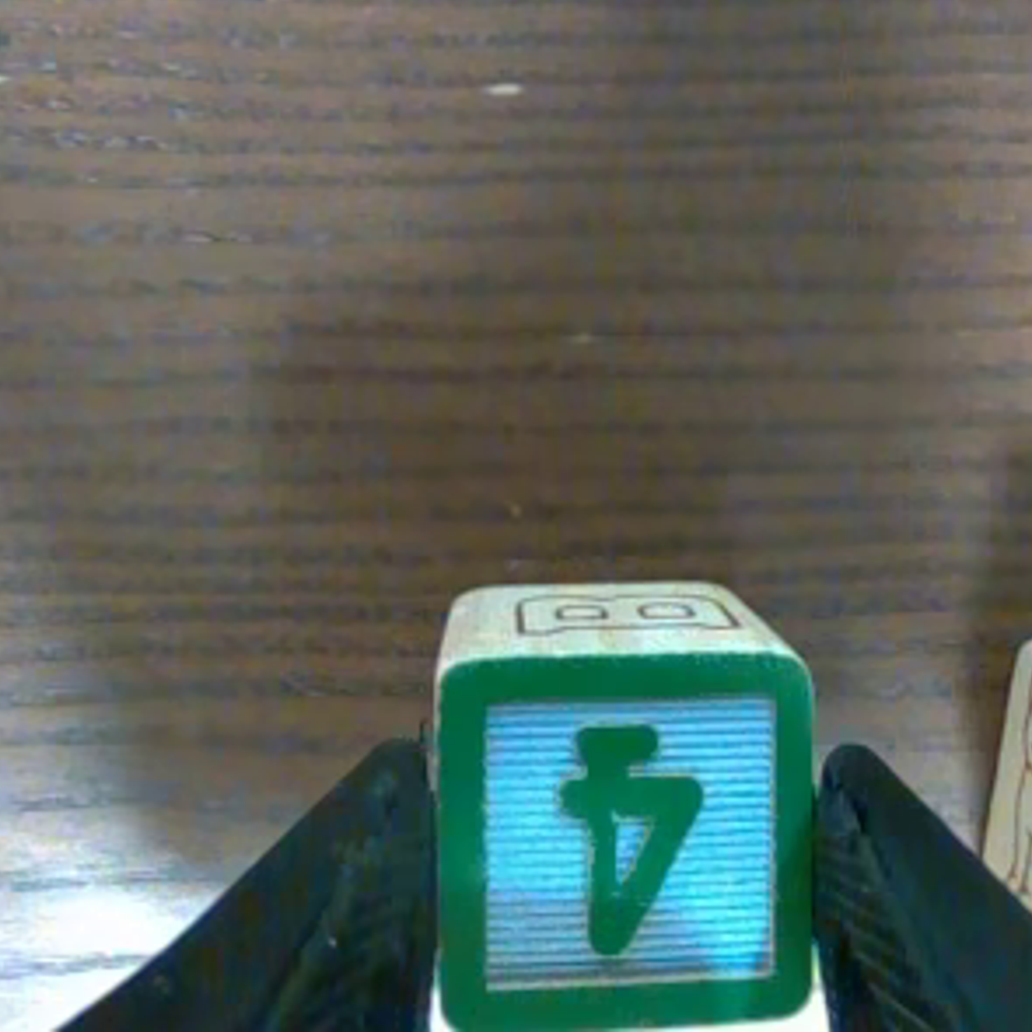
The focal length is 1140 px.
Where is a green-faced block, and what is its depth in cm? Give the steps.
Position in the image: (620, 687)
Edges: (439, 810), (810, 801)
Span in the image = sqrt((810 - 439)**2 + (810 - 801)**2) = 371 px
True span ~ 2.9 cm
Distance from the camera = focal length * true span / span in the image = 1140 * 2.9 / 371 = 8.9 cm
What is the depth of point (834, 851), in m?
0.08
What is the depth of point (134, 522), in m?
0.11
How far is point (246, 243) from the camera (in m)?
0.11
